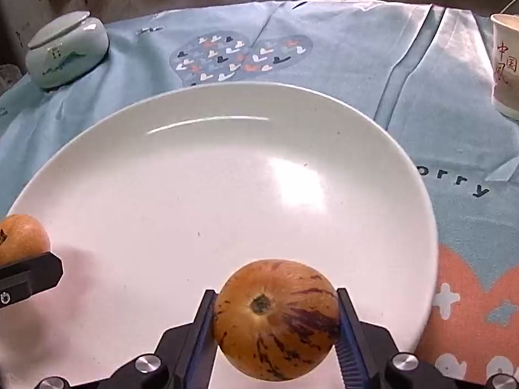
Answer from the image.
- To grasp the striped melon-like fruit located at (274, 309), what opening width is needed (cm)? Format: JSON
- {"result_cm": 3.8}
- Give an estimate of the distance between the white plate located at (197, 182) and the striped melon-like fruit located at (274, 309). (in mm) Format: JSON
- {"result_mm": 141}
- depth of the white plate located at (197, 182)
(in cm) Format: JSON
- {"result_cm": 21.8}
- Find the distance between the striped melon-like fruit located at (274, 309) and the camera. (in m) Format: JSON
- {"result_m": 0.096}
